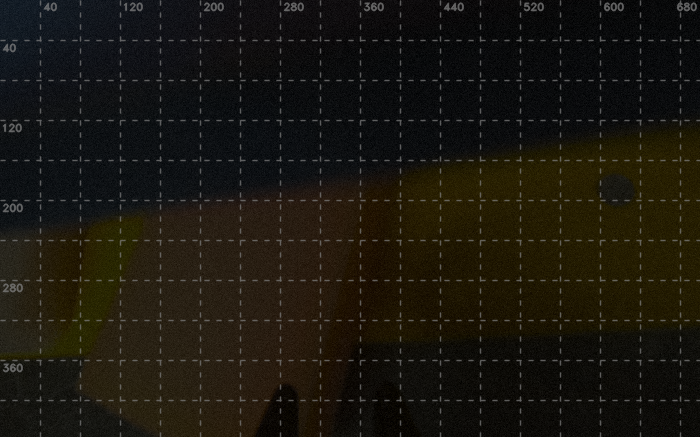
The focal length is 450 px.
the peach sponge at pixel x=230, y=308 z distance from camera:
0.126 meters.
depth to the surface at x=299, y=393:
0.116 meters.
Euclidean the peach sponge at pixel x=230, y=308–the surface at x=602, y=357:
0.106 meters.
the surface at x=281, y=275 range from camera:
0.124 meters.
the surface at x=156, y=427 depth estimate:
0.126 meters.
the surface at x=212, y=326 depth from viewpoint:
0.126 meters.
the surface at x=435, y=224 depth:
0.148 meters.
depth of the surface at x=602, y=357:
0.139 meters.
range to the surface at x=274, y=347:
0.120 meters.
